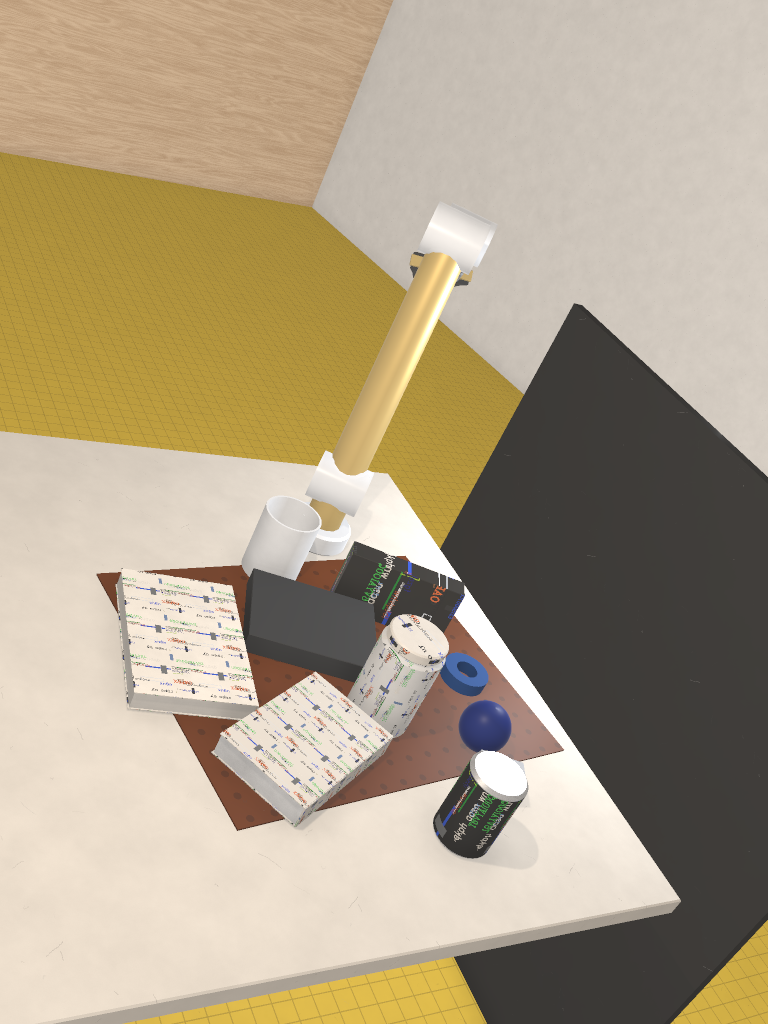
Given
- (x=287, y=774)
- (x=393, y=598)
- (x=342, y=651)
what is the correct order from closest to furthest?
(x=287, y=774), (x=342, y=651), (x=393, y=598)

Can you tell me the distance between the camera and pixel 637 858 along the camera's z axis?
1386 mm

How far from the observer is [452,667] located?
1.521 meters

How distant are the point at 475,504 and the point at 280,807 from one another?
3.270 feet

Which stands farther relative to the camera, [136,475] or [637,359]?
[637,359]

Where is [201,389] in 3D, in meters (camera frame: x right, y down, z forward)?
(-0.584, -0.392, 3.468)

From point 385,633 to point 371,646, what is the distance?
0.454ft

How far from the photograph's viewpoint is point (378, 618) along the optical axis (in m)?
1.565

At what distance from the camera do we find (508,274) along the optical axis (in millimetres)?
4633

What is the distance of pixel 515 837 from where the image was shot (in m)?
1.326

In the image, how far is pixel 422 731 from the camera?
1413 mm

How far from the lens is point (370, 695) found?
4.392ft

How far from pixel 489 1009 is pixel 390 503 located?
932 millimetres

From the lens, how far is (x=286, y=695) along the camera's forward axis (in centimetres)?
131.3

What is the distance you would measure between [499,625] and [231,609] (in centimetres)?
72.8

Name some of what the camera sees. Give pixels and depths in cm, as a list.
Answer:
- can (480, 804): 121.8 cm
- mug (280, 540): 149.0 cm

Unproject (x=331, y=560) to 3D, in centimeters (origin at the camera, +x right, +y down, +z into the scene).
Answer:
(-8.0, 7.4, 165.2)

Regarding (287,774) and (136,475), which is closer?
(287,774)
